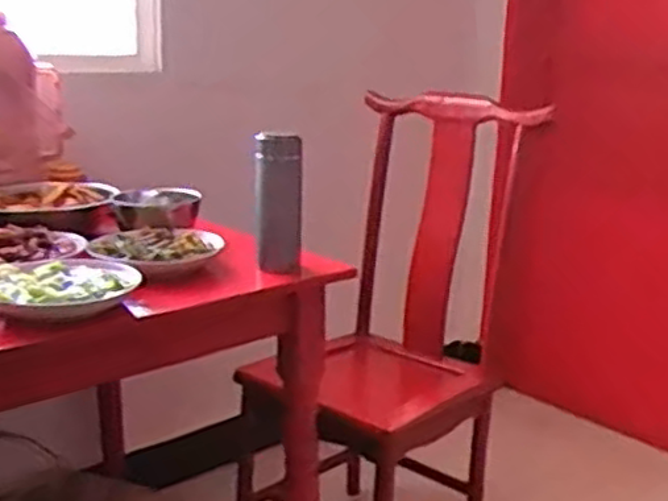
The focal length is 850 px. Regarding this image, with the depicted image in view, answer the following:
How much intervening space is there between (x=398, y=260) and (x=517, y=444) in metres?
0.633

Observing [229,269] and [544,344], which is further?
[544,344]

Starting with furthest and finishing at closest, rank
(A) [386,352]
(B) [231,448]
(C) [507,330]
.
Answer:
(C) [507,330]
(B) [231,448]
(A) [386,352]

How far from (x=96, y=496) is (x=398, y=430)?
0.761 meters

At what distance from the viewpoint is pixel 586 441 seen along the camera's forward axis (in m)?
2.234

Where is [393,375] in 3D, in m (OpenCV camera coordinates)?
(0.123, 0.259, 1.774)

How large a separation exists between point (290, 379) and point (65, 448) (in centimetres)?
77.1

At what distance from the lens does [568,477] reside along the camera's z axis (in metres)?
2.106

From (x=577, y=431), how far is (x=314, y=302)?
1355 mm

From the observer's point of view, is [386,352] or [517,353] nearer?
[386,352]

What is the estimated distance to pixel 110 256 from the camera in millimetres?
1187

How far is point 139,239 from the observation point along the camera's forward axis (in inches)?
49.44

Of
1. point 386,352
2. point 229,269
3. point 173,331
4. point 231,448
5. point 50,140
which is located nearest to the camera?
point 173,331

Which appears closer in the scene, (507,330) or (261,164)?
(261,164)

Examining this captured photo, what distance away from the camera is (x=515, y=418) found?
7.514 ft

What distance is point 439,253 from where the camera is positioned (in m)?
1.912

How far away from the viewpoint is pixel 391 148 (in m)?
1.712

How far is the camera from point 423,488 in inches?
87.22

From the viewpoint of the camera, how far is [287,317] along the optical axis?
1179 millimetres

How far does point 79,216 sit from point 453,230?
0.869m

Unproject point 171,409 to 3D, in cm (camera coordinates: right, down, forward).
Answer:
(-37.8, 37.0, 200.4)

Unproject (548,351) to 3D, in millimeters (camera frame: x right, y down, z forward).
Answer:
(623, 292, 2464)

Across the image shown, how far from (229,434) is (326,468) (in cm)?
28.2
